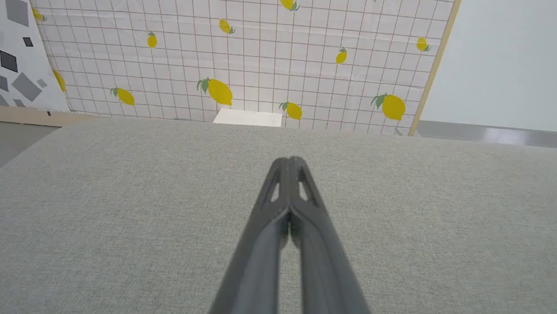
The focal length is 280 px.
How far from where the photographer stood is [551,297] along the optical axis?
21.8 centimetres

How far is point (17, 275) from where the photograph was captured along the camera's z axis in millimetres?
214

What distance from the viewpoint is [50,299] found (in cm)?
20.0

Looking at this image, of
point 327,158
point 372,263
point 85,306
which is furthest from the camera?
point 327,158

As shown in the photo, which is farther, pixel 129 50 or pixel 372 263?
pixel 129 50

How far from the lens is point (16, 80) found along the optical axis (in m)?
0.956

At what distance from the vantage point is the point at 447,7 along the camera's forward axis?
743mm

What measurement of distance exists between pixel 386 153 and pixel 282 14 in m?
0.581

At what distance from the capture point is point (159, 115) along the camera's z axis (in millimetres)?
1000

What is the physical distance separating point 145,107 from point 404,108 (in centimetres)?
91.9

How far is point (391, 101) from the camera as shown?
2.989ft

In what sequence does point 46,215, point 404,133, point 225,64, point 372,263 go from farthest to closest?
1. point 404,133
2. point 225,64
3. point 46,215
4. point 372,263

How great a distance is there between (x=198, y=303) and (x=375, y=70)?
2.750 ft

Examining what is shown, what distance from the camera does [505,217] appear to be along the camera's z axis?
0.291m

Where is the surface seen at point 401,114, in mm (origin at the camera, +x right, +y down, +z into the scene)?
(423, -148, 936)

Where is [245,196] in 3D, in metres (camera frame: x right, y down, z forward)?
(-0.035, 0.042, 0.297)

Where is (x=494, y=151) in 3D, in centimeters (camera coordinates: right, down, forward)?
(34.4, -0.9, 42.5)

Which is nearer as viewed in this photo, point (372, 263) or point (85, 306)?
point (85, 306)

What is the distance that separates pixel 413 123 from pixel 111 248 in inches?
37.98

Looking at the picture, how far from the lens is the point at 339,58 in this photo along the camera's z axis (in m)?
0.840

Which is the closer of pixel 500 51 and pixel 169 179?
pixel 169 179

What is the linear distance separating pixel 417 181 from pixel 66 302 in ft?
1.192

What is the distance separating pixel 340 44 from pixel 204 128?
1.883 ft
